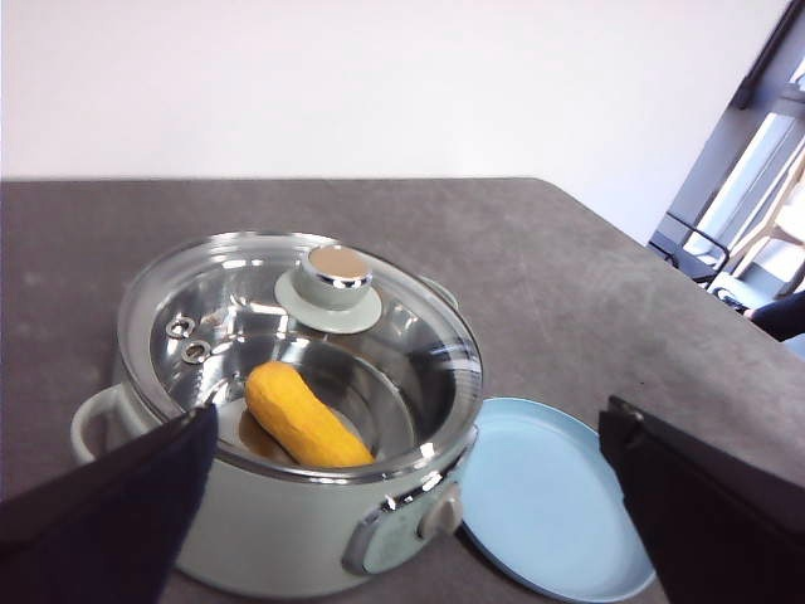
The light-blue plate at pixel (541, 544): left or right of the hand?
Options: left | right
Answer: right
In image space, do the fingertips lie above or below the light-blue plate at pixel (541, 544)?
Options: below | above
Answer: above
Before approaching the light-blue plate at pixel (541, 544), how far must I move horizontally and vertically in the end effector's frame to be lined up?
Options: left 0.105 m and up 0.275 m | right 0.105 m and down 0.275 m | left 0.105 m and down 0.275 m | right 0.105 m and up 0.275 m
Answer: right 0.105 m and down 0.275 m
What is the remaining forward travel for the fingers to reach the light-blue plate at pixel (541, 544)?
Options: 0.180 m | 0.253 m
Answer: 0.253 m
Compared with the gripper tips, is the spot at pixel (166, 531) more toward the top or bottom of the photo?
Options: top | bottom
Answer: bottom
